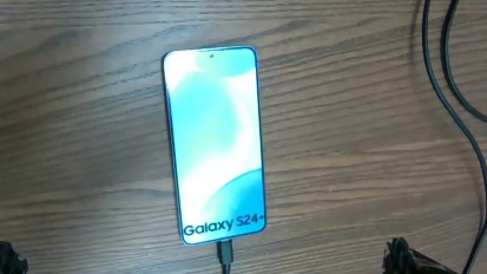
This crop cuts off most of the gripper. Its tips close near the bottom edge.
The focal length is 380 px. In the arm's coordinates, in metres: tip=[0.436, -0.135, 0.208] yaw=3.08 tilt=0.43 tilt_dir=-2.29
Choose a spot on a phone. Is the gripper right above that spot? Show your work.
Phone: at (209, 74)
Where the gripper would land: (131, 138)
Offset right in the picture ~ 0.060 m
Offset up in the picture ~ 0.050 m
Picture right, in the arm's axes = (cos(yaw), sin(yaw)) = (cos(3.08), sin(3.08)) = (-0.998, 0.062)
Picture up, in the arm's axes = (-sin(yaw), cos(yaw)) = (-0.062, -0.998)
Move = offset right * picture right + offset up * picture up = 0.060 * (-0.998, 0.062) + 0.050 * (-0.062, -0.998) = (-0.063, -0.046) m
New position = tip + move = (0.436, -0.135) + (-0.063, -0.046) = (0.373, -0.181) m
Length of the move = sqrt((-0.063)**2 + (-0.046)**2) = 0.078 m
Lined up (within 0.02 m)? 0.078 >= 0.02, so no
